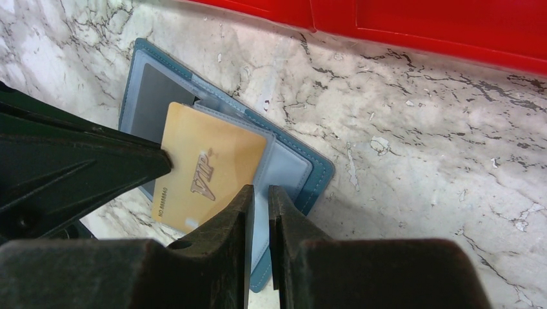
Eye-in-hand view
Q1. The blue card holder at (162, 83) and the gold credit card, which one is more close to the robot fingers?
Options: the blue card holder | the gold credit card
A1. the gold credit card

